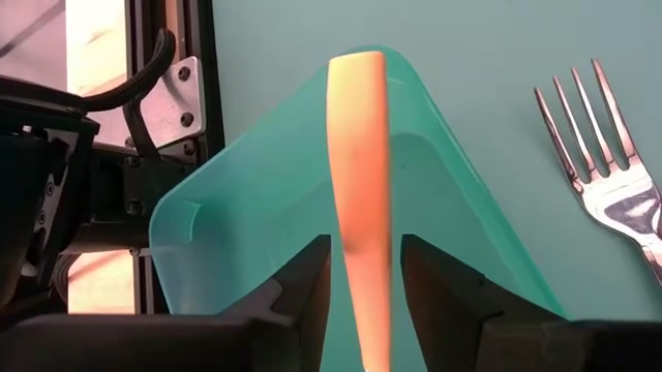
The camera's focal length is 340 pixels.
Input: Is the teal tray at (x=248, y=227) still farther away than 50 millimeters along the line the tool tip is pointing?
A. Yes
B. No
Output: A
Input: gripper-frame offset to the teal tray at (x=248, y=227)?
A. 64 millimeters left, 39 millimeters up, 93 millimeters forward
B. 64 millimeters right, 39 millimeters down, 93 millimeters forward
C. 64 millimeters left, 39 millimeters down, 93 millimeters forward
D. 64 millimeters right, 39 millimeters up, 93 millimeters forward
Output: C
